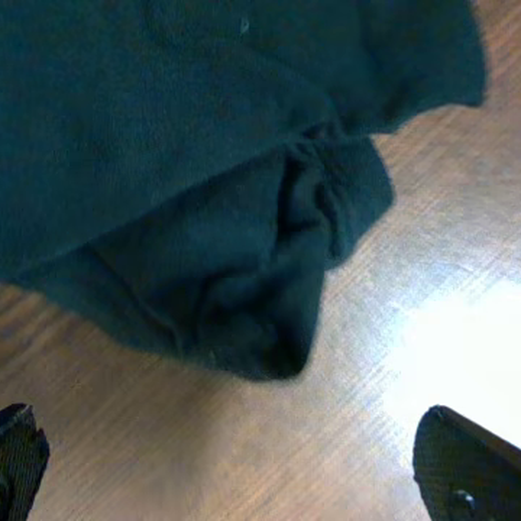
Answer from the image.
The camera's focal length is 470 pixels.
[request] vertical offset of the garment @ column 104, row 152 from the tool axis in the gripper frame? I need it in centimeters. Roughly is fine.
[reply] Shift 4 centimeters up.
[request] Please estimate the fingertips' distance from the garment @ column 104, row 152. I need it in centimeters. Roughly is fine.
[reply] It's 9 centimeters.
